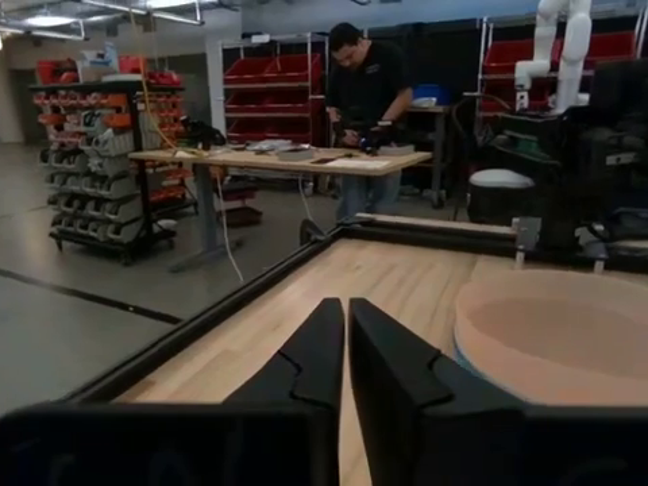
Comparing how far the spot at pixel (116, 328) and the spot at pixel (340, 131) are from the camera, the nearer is the spot at pixel (116, 328).
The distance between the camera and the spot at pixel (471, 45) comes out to 13.8 feet.
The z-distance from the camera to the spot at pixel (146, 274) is 10.6 feet.
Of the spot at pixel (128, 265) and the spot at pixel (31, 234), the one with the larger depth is the spot at pixel (31, 234).
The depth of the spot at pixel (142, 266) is 11.1 feet.
